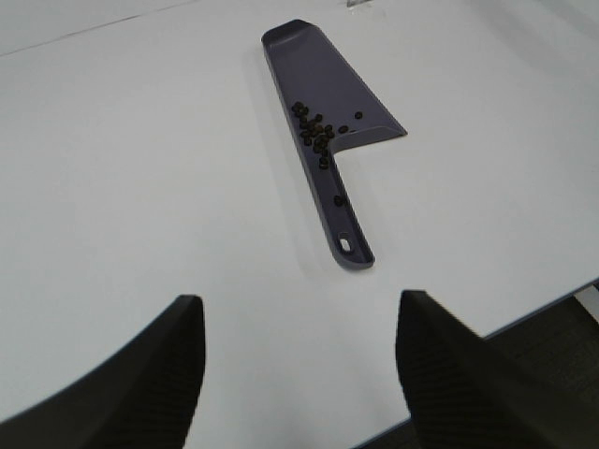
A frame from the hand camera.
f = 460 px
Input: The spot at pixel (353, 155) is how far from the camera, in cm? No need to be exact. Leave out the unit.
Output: 46
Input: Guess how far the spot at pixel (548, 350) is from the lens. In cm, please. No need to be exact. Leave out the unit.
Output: 100
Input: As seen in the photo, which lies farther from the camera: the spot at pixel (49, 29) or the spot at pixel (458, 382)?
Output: spot at pixel (49, 29)
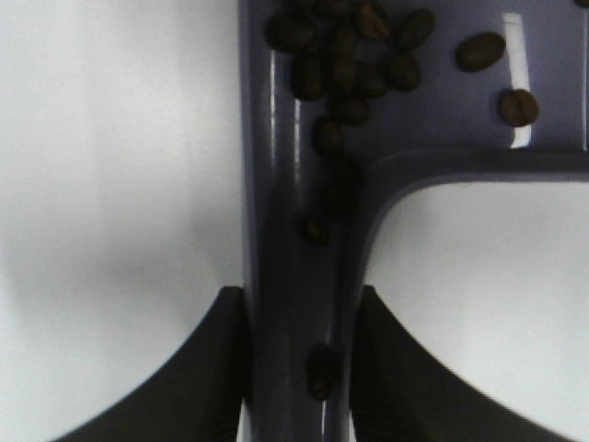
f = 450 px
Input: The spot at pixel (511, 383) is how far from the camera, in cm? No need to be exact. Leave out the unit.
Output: 15
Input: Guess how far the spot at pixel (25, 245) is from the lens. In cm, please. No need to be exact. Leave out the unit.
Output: 13
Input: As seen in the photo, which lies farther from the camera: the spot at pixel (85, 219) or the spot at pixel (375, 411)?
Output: spot at pixel (85, 219)
